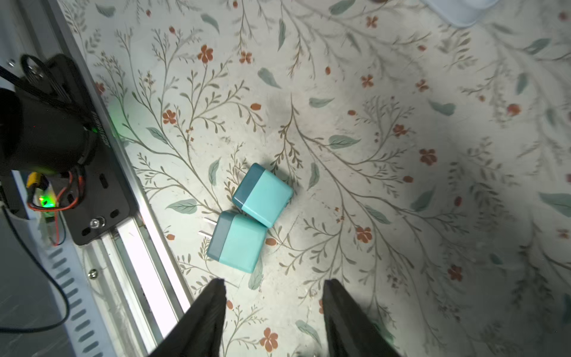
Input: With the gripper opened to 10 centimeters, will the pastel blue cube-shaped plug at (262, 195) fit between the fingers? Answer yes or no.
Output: yes
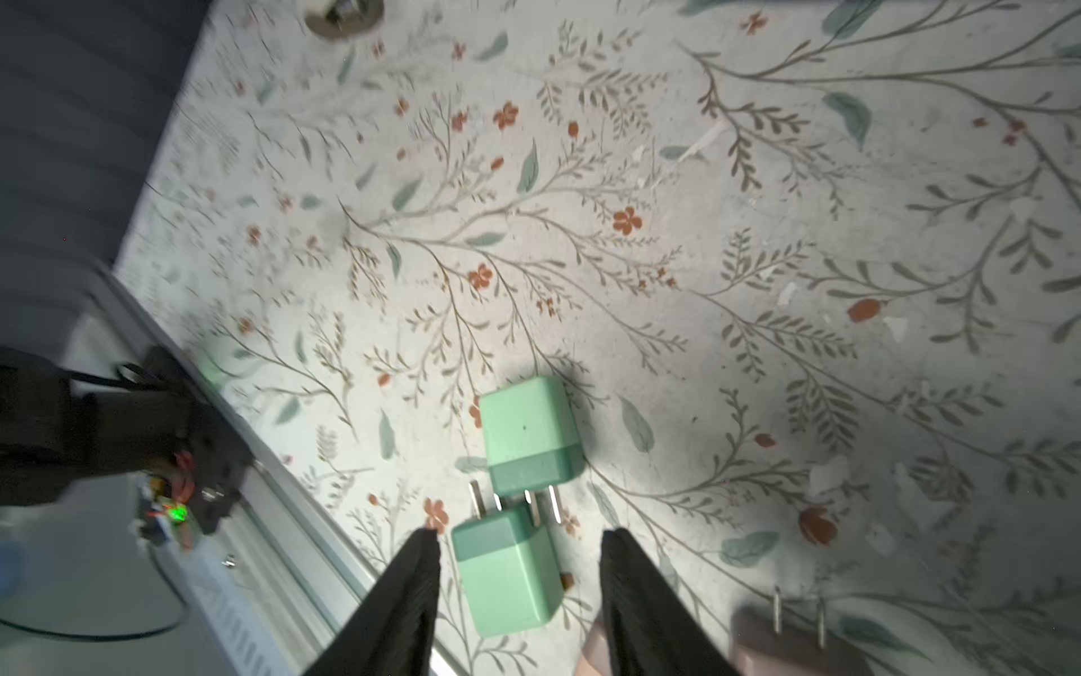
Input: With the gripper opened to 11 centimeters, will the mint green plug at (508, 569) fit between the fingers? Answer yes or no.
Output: yes
